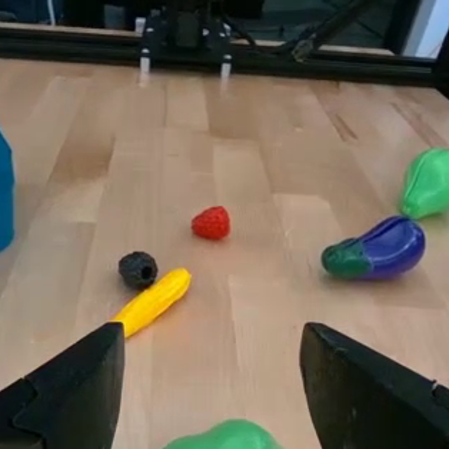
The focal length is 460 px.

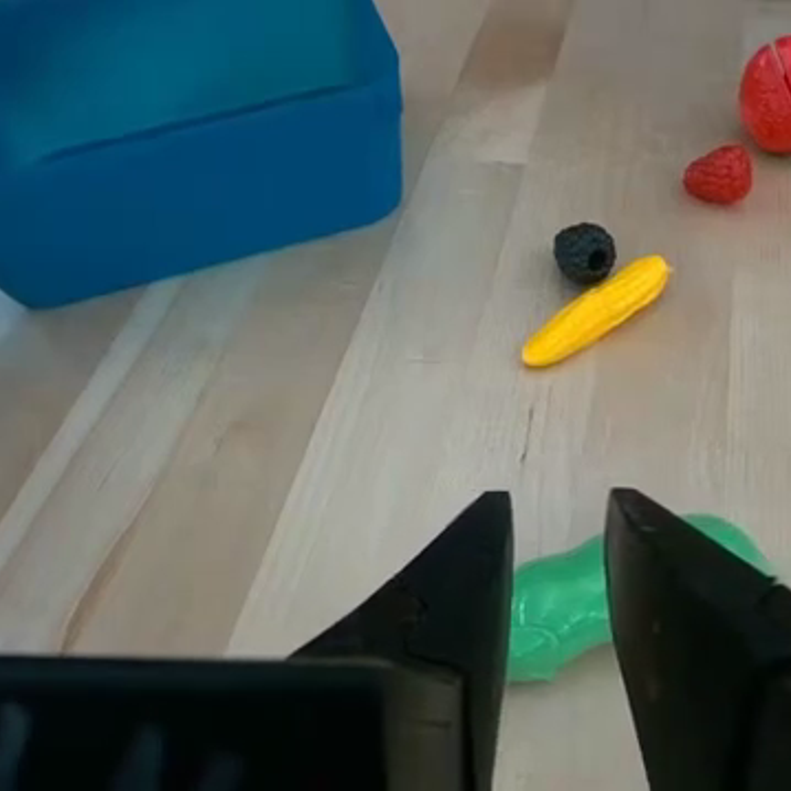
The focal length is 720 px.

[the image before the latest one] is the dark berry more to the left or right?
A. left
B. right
A.
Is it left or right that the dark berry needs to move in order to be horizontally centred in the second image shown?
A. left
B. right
A.
